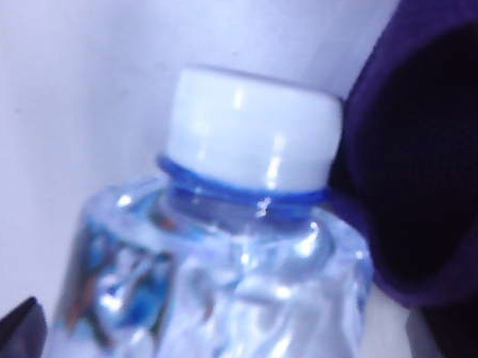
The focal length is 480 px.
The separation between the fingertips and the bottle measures two centimetres.
